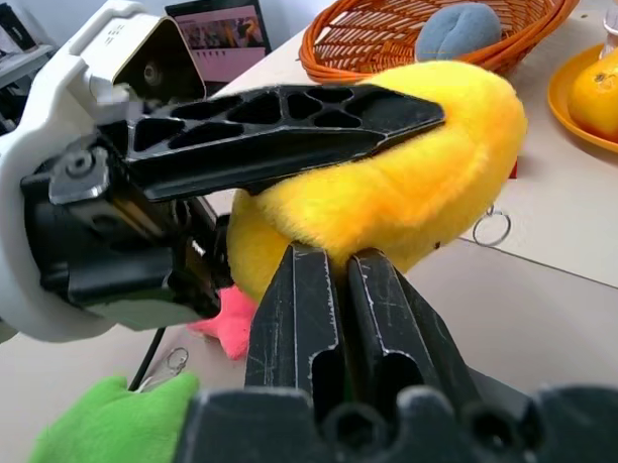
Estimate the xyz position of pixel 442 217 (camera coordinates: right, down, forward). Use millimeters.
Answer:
(35, -4, 104)

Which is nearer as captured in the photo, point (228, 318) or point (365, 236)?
point (365, 236)

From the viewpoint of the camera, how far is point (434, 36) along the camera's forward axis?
39.7 centimetres

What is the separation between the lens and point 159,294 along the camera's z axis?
102 mm

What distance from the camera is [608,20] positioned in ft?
1.021

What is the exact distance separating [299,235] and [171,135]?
0.042 metres

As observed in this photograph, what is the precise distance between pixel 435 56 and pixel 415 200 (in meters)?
0.348

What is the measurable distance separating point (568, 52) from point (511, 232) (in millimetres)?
256

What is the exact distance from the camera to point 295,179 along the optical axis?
96 mm

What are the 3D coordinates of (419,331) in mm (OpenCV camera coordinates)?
(18, 17, 67)

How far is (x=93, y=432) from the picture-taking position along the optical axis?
20.2 cm

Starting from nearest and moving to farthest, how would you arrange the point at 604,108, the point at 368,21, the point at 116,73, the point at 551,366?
the point at 116,73
the point at 551,366
the point at 604,108
the point at 368,21

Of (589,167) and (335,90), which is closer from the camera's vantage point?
(335,90)

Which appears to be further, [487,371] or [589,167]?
[589,167]

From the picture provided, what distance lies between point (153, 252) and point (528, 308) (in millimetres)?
227

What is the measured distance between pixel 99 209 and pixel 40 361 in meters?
0.308

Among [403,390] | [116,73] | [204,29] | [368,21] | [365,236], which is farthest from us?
[204,29]

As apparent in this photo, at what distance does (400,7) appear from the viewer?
0.537 m

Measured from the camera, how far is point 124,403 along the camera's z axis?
215mm

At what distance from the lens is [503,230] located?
0.287 m

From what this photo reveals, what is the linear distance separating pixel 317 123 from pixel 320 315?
4.9 centimetres

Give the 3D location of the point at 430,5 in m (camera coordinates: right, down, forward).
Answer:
(0.161, -0.300, 0.523)

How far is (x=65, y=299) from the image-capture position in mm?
111
